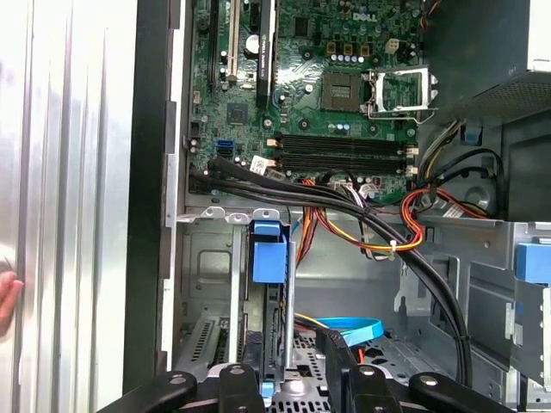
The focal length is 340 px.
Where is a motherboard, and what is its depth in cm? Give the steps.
Location: (284, 92)
Endpoints: (191, 88), (417, 101)
Apparent size = sqrt((417 - 191)^2 + (101 - 88)^2) = 226 px
Actual size ≈ 24.3 cm
Depth = focal length * actual size / apparent size = 340 * 24.3 / 226 = 36.6 cm
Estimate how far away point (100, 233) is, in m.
0.367
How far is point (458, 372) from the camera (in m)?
0.252
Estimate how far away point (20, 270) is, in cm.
36.0
